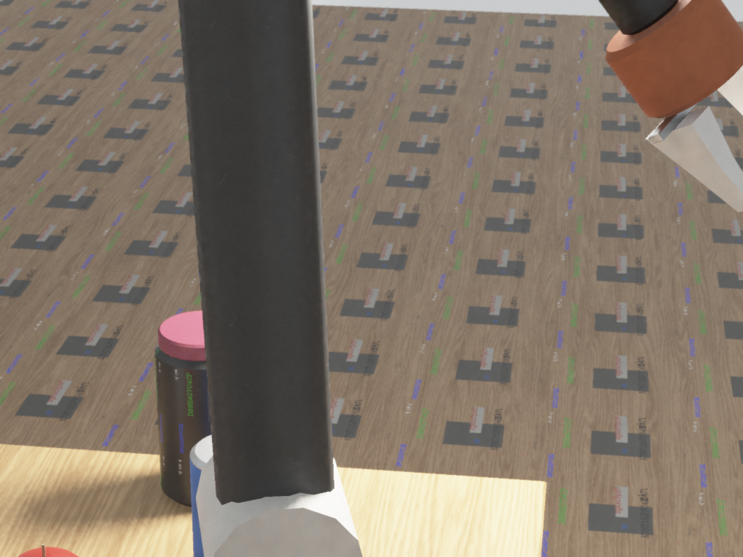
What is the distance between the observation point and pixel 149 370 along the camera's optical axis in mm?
3361

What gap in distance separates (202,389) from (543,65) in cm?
390.3

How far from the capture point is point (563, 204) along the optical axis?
4188 millimetres

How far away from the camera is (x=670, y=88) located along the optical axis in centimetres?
112.4

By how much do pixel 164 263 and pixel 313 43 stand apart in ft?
9.15

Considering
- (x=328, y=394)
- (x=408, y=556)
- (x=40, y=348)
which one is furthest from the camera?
(x=40, y=348)

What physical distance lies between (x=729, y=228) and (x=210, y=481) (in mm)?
2981

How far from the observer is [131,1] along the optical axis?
19.433 feet

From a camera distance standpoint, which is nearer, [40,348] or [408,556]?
[408,556]

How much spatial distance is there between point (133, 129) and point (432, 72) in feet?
3.17

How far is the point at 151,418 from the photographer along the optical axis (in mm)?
3180

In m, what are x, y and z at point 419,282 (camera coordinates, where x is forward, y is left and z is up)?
(3.756, -0.100, -0.008)

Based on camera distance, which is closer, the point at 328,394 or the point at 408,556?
the point at 328,394

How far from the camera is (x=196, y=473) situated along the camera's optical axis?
135.2 centimetres

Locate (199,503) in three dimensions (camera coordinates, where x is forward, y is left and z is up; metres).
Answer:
(1.246, 0.120, -0.157)

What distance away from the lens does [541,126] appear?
15.510ft

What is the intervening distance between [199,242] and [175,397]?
381 mm

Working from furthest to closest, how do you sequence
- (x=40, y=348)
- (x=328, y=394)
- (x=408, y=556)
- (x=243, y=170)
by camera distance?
1. (x=40, y=348)
2. (x=408, y=556)
3. (x=328, y=394)
4. (x=243, y=170)

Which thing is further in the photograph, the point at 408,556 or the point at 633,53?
the point at 408,556

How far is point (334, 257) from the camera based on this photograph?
3882 mm

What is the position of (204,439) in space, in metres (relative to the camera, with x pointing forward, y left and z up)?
(1.381, 0.128, -0.124)

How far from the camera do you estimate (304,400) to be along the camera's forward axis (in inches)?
45.14

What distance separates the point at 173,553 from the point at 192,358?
0.521 feet
